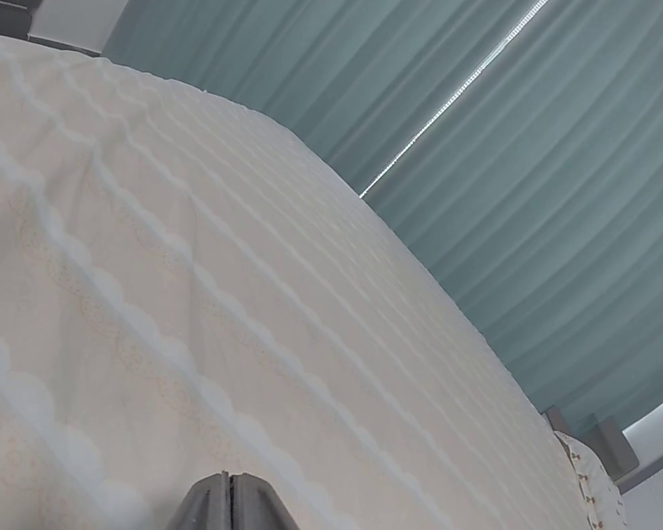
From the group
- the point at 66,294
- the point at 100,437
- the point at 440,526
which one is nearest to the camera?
the point at 100,437

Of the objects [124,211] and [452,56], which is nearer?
[124,211]

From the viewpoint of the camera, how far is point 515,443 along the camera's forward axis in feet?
1.943

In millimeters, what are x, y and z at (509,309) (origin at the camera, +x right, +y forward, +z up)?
(757, 1445, -169)

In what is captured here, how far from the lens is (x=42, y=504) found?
7.0cm

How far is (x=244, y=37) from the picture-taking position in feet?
4.778

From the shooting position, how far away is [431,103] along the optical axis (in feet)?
4.465

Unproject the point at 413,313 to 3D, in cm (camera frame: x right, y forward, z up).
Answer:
(13.9, 59.3, -7.9)

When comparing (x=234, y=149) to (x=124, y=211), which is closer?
(x=124, y=211)

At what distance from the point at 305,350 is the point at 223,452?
124 millimetres

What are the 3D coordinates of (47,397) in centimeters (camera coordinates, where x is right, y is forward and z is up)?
(-10.6, 9.6, -5.0)

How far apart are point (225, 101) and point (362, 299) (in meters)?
0.599

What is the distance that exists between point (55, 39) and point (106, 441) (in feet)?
7.341

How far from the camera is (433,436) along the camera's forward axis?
338mm

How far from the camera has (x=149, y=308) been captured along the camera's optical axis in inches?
6.76

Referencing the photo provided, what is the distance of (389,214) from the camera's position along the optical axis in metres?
1.486

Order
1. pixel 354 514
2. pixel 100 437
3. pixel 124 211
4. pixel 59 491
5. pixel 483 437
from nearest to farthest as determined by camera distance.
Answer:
pixel 59 491
pixel 100 437
pixel 354 514
pixel 124 211
pixel 483 437

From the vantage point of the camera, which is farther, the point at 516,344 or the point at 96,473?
the point at 516,344

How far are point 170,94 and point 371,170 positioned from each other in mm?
1064

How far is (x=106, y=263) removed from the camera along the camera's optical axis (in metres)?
0.170

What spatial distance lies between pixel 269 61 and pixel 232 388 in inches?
64.42

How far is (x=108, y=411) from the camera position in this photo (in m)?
0.114

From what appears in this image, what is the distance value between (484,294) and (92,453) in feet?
5.061
